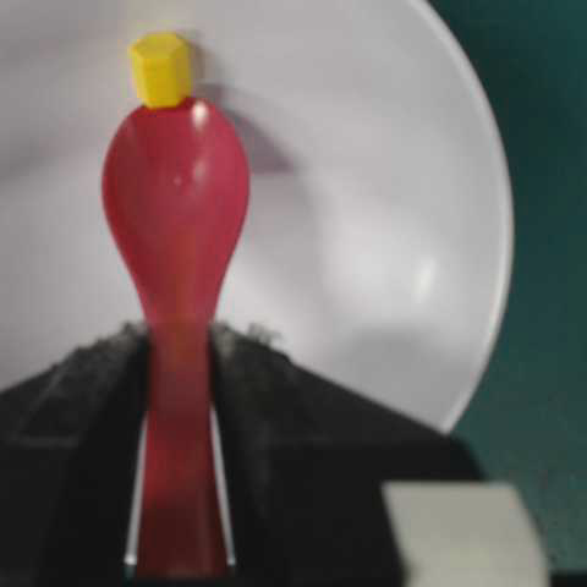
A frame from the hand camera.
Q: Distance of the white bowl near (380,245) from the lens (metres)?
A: I'd estimate 0.210 m.
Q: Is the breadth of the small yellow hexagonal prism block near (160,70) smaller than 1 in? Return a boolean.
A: true
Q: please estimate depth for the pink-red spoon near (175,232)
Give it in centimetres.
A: 17.6 cm, roughly.
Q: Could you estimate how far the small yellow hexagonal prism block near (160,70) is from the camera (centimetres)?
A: The small yellow hexagonal prism block near (160,70) sits about 18.9 cm away.
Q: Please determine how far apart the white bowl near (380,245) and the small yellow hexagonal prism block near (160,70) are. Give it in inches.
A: They're about 2.9 in apart.
